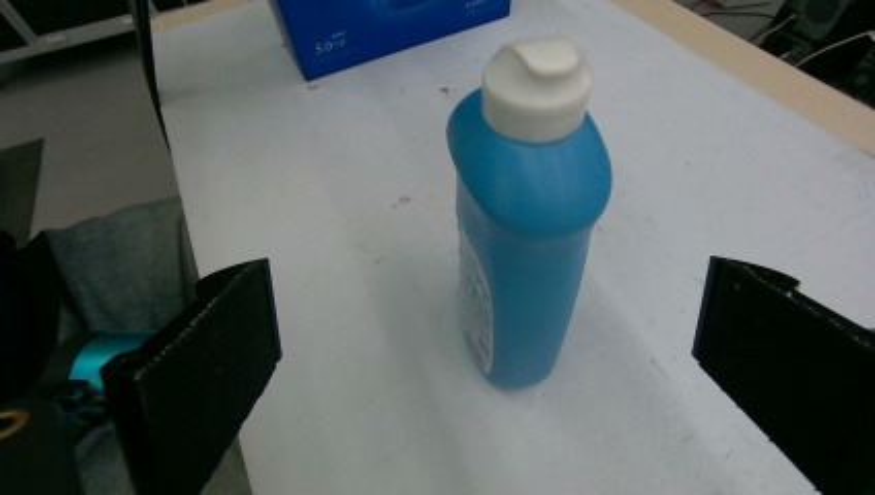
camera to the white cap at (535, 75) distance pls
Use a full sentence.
The estimated depth of the white cap at (535, 75) from the camera is 0.122 m.
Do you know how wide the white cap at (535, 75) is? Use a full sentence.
A grasp on the white cap at (535, 75) requires a jaw opening of about 0.030 m.
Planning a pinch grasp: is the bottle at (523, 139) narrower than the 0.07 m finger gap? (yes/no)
Yes.
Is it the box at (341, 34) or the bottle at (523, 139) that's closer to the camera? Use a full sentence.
Of the box at (341, 34) and the bottle at (523, 139), the one in front from the camera's view is the bottle.
